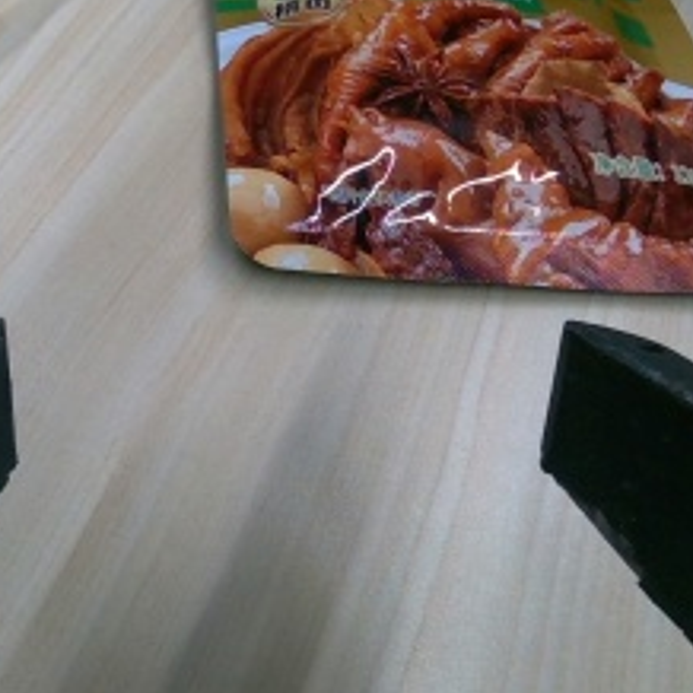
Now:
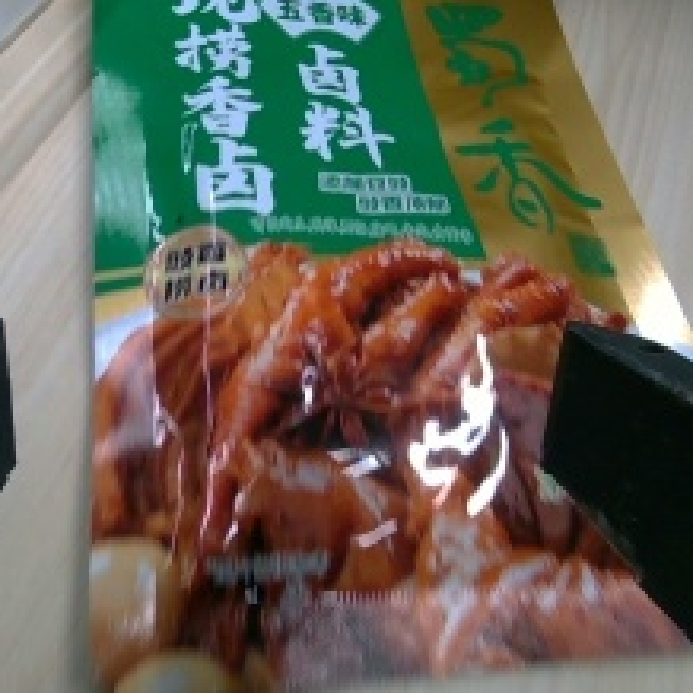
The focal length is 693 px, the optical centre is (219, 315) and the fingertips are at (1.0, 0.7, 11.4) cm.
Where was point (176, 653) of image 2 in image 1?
[300, 243]
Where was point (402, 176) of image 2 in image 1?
out of view
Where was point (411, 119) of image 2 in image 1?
out of view
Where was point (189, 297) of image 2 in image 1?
[298, 12]
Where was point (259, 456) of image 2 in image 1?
[363, 117]
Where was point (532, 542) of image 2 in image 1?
[588, 205]
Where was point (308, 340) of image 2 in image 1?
[399, 46]
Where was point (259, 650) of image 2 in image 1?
[367, 251]
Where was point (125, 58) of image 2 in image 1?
out of view
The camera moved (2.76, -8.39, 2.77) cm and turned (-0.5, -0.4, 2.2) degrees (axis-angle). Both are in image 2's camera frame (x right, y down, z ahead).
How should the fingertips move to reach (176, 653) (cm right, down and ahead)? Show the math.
Match in image 1: (300, 243)
Lens distortion: small
Corrected for the turn = (300, 243) rotated by (0.5, 0.4, -2.2) degrees = (302, 234)
Shift in y = 234 - 653 = -419 px
Pixels from centre = 234 - 315 = -81 px
Depth = (focal length × move down - pixels from centre × move ahead) / shift = (693 × (-8.39) - (-81) × 2.77) / (-419) = (-5814.27 - (-224.37)) / (-419) = -5589.9 / (-419) = 13.3 cm
Right of the camera = (x - centre x) × depth / focal length = (176 - 219) × 13.3 / 693 = -0.8 cm
Down from the camera = (y - centre y) × depth / focal length = (653 - 315) × 13.3 / 693 = 6.5 cm
Offset = (right, down, depth) - fingertips = (-0.8, 6.5, 13.3) - (1.0, 0.7, 11.4) = (-1.8, 5.8, 1.9) cm
Between the fingers? no
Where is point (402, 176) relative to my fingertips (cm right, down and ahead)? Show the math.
Match in image 1: out of view, so can't triangulate
Depth ≈ 19.6 cm
Right of the camera = (x - centre x) × depth / focal length = (402 - 219) × 19.6 / 693 = 5.2 cm
Down from the camera = (y - centre y) × depth / focal length = (176 - 315) × 19.6 / 693 = -3.9 cm
Offset = (right, down, depth) - fingertips = (5.2, -3.9, 19.6) - (1.0, 0.7, 11.4) = (4.2, -4.6, 8.2) cm
Between the fingers? no
